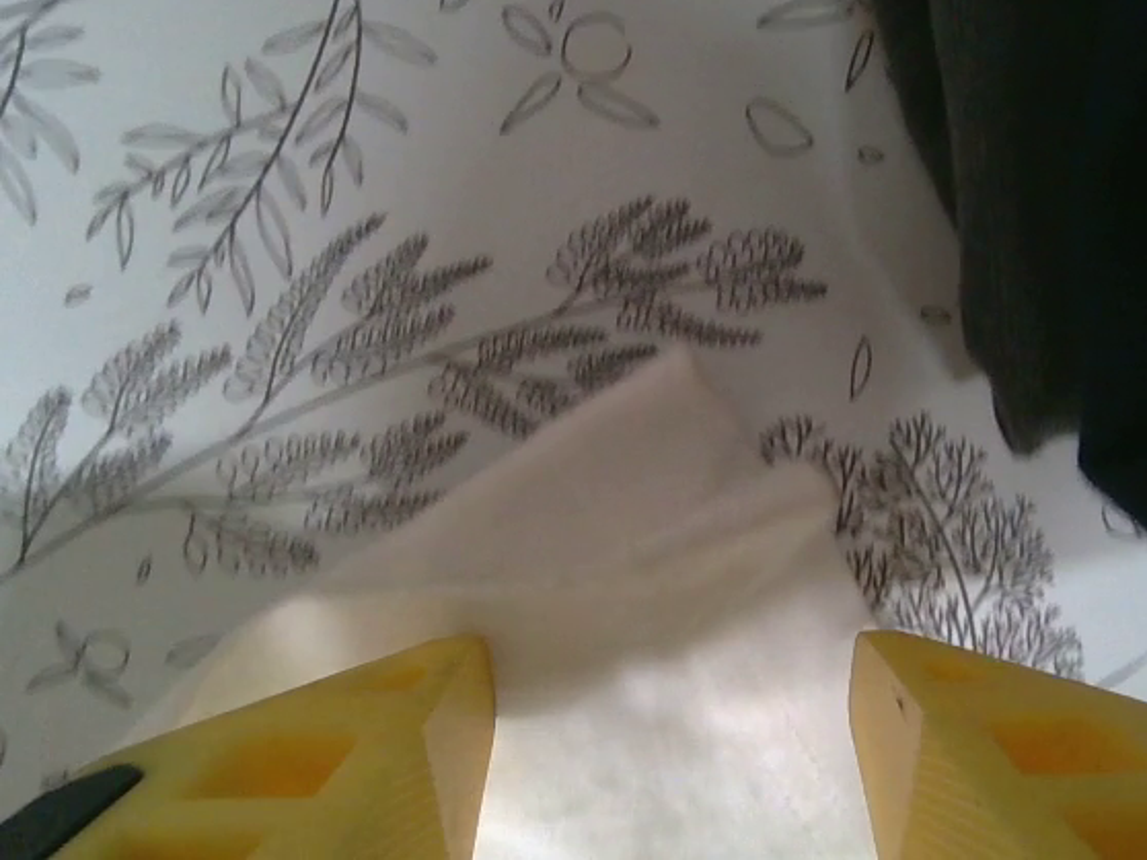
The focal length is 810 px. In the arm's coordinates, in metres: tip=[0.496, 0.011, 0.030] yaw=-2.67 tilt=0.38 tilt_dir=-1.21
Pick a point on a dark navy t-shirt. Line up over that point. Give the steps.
Dark navy t-shirt: pixel (1111, 182)
Where the gripper would land: (669, 637)
Gap right in the picture ≈ 0.038 m
Gap up in the picture ≈ 0.052 m
Picture right, in the arm's axes = (cos(yaw), sin(yaw)) = (cos(-2.67), sin(-2.67)) = (-0.891, -0.454)
Picture up, in the arm's axes = (-sin(yaw), cos(yaw)) = (0.454, -0.891)
Move = gap right × picture right + gap up × picture up = 0.038 × (-0.891, -0.454) + 0.052 × (0.454, -0.891) = (-0.010, -0.064) m
Target = tip + move = (0.496, 0.011) + (-0.010, -0.064) = (0.486, -0.053) m
Distance to move = √((-0.010)² + (-0.064)²) = 0.065 m
Lined up before moving (within 0.02 m)? 0.065 ≥ 0.02, so no
